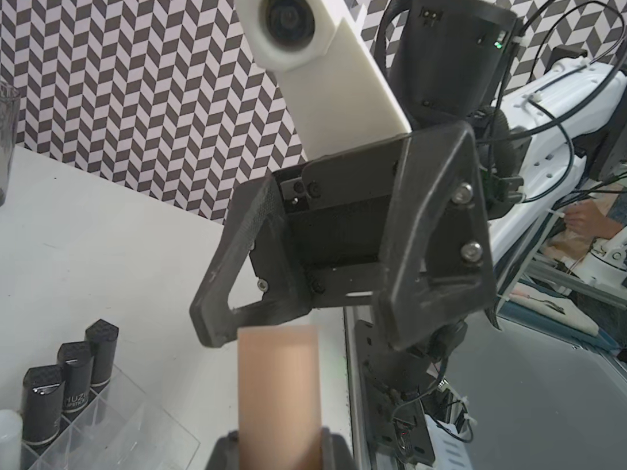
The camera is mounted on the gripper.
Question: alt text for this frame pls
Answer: Robot gripper above a white table with a clear organizer, in front of a patterned backdrop.

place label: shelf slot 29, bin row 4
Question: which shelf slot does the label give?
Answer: Slot 29

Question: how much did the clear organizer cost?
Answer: Can't tell its price from the photo.

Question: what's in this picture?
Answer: A wrist camera view of a white table with dark-capped tubes in a clear organizer, a blurry peach-coloured object close to the camera, another robot arm with a black gripper, and a geometric patterned backdrop.

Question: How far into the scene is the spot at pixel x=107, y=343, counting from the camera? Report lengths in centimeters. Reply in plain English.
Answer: Its depth is about 26.5 centimetres.

